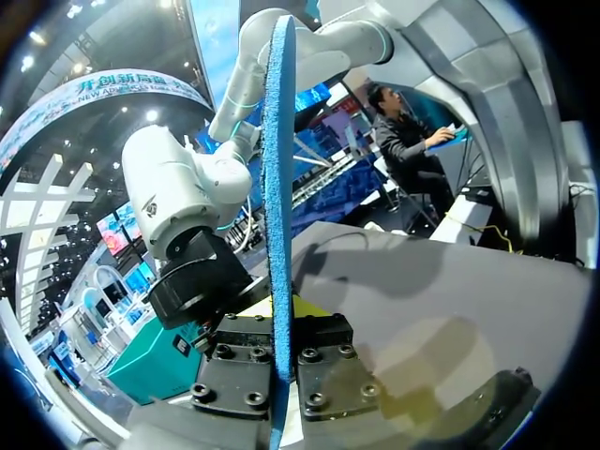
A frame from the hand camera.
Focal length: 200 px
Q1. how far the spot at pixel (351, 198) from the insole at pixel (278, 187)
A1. I'd say 2.71 meters.

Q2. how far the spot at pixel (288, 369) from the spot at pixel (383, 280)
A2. I'd say 0.32 meters.

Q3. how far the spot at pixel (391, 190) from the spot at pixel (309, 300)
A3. I'd say 2.58 meters.

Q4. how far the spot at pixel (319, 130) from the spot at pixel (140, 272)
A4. I'd say 5.89 meters.

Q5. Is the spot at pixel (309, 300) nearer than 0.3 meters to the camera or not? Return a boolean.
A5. false

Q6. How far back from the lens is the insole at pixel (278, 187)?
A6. About 0.06 meters.

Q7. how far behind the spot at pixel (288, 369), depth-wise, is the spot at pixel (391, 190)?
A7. It's 2.47 meters farther away.

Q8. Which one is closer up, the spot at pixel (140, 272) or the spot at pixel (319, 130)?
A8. Closer: the spot at pixel (319, 130)

